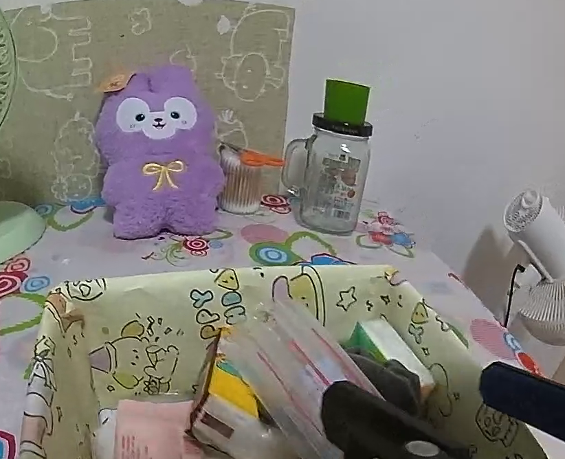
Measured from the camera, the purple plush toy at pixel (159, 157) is 44.5cm away.
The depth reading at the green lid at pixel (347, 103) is 47.8cm.
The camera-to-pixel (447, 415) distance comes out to 18.5cm.
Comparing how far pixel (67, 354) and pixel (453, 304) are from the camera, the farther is pixel (453, 304).
